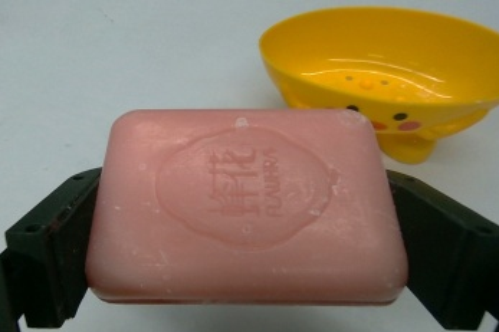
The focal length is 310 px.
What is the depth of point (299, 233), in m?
0.07
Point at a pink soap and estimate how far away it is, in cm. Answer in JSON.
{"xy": [245, 217], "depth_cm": 7.2}
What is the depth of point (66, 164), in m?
0.22
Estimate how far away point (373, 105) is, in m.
0.14
